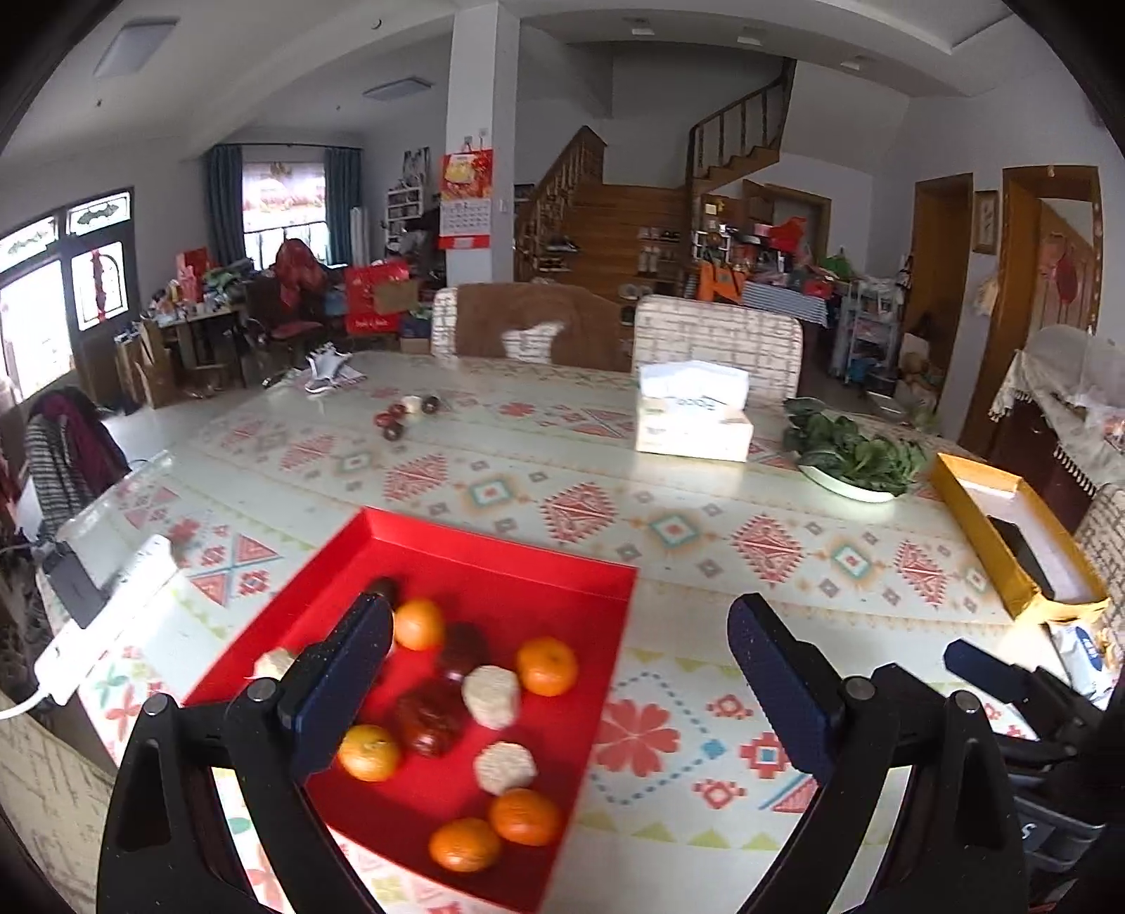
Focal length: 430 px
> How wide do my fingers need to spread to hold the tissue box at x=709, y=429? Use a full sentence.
A gripper closing on the tissue box at x=709, y=429 needs an opening of about 0.067 m.
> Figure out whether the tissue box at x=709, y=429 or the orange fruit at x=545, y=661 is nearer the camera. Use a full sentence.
Between the tissue box at x=709, y=429 and the orange fruit at x=545, y=661, the nearer to the camera turns out to be the orange fruit.
